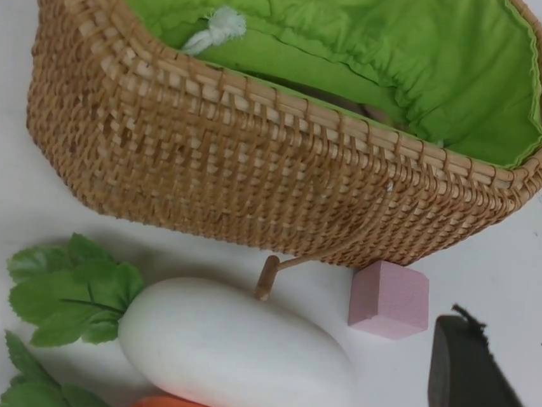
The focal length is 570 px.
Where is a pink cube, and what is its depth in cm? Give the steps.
Position in the image: (389, 287)
Endpoints: (351, 297), (428, 303)
Span in the image = √((428 - 351)² + (303 - 297)²) = 77 px
True span ≈ 4.8 cm
Depth = focal length · true span / span in the image = 570 · 4.8 / 77 = 35.5 cm
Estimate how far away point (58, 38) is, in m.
0.233
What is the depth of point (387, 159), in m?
0.262
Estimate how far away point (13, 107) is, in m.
0.319
